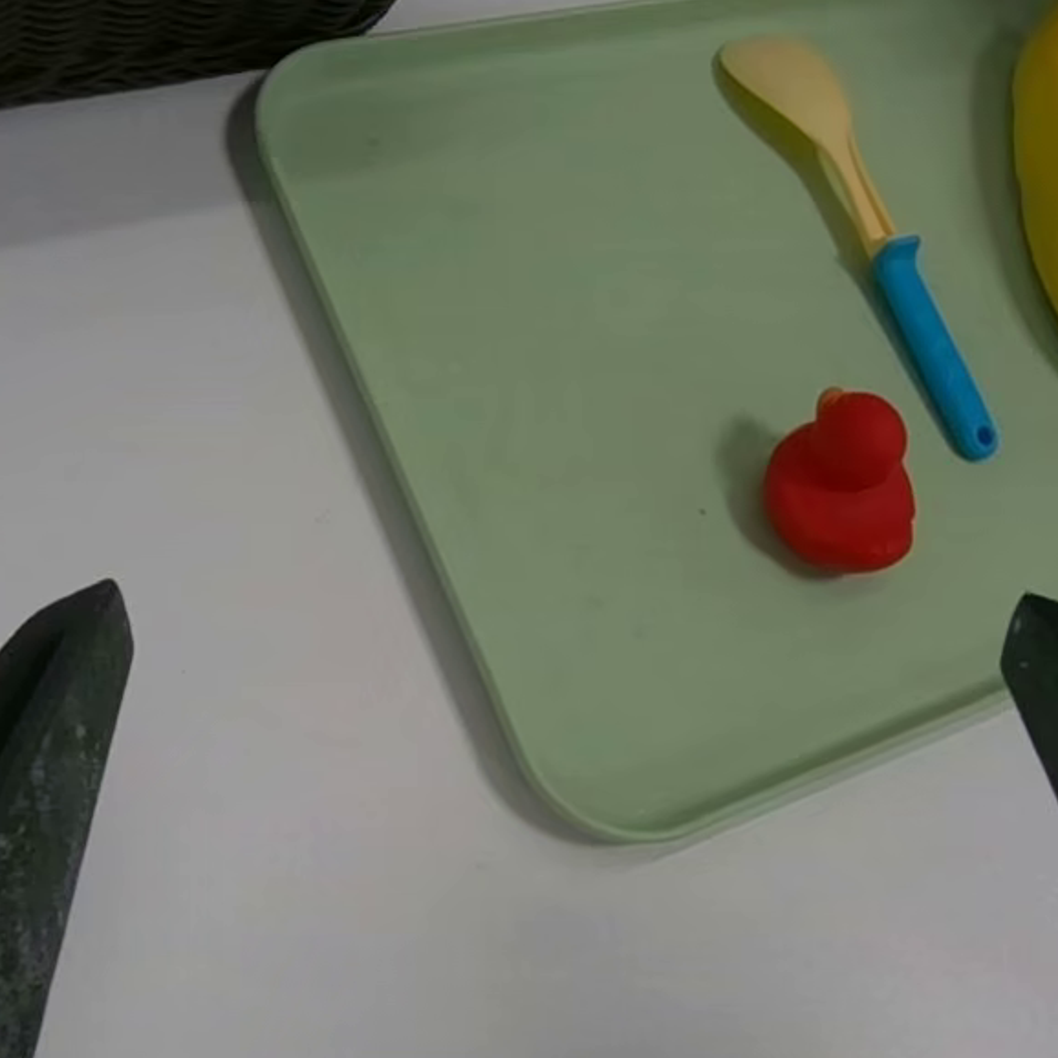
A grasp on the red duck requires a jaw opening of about 0.042m.
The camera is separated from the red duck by 0.337m.
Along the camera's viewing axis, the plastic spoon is 0.417m out.
